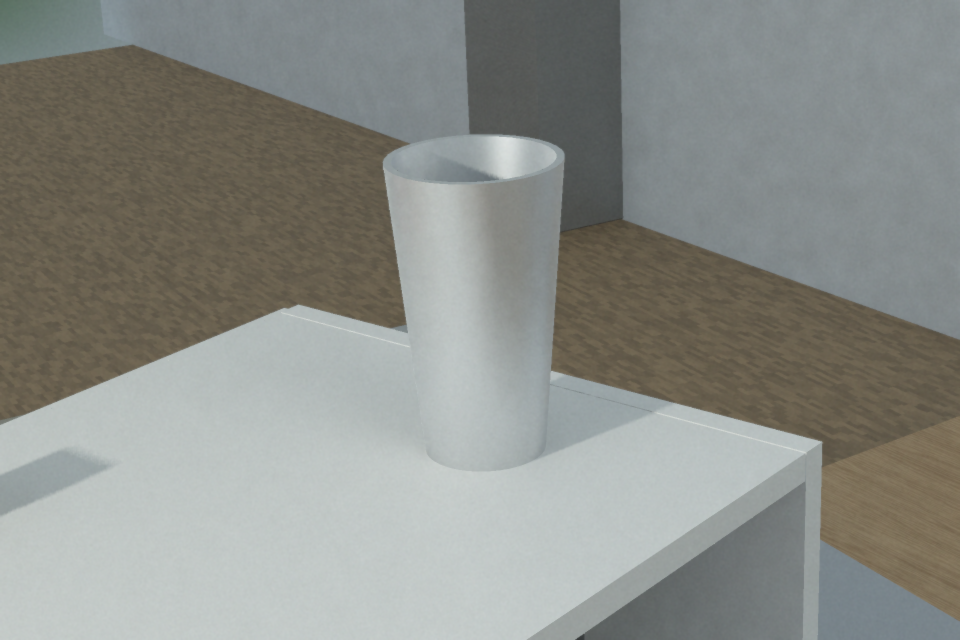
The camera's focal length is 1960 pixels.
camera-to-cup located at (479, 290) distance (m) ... 0.70
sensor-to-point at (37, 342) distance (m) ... 3.45
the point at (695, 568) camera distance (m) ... 0.79
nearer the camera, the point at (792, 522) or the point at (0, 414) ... point at (792, 522)
